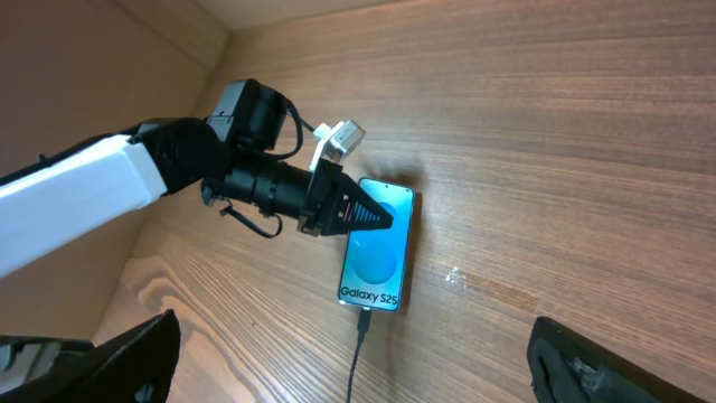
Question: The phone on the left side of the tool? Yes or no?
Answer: No

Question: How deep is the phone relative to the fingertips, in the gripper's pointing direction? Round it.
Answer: Roughly 0.27 metres

